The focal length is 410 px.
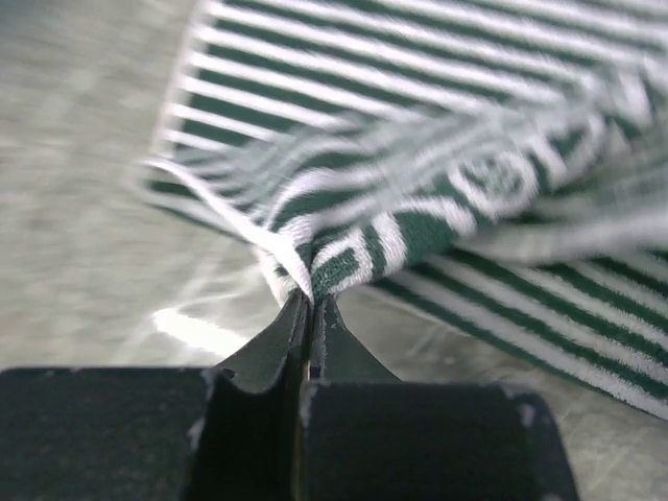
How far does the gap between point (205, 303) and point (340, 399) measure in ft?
0.735

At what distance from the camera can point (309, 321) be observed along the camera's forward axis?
0.114 meters

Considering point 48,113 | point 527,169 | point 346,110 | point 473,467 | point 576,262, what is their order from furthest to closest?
point 48,113
point 346,110
point 576,262
point 527,169
point 473,467

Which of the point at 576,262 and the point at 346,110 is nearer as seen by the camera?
the point at 576,262

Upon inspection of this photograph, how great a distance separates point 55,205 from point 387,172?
208mm

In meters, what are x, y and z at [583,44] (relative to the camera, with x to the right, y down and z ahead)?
(0.140, -0.117, 0.226)

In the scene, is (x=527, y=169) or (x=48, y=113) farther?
(x=48, y=113)

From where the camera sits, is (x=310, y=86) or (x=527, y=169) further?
(x=310, y=86)

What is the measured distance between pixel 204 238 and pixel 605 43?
0.832 ft

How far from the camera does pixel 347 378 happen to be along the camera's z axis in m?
0.075

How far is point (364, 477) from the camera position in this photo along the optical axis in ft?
0.096

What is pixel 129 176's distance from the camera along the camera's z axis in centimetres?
25.1

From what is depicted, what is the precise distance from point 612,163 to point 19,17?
1.211 feet

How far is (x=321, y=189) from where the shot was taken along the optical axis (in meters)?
0.203

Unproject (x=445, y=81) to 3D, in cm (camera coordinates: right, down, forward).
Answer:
(6.4, -9.8, 23.3)

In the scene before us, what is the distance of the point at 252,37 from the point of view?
0.246 meters

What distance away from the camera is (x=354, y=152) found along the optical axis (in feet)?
0.744

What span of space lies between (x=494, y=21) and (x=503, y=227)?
4.69 inches

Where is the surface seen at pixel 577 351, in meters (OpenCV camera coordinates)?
(0.128, 0.051, 0.212)

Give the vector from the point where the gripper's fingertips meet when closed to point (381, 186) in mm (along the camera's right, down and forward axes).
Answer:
(31, -52, 61)

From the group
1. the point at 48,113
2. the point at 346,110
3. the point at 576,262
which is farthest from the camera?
the point at 48,113

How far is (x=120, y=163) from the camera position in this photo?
9.91 inches

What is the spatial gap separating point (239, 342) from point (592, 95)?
24.0cm

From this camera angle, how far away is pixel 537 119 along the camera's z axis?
217 millimetres

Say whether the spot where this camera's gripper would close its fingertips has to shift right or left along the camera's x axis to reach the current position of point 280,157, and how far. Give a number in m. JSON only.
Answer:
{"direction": "left", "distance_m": 0.024}

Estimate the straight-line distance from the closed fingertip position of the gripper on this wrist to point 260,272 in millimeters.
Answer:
98

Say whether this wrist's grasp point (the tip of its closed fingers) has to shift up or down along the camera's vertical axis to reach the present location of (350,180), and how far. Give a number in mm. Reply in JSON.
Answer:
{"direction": "up", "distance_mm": 56}
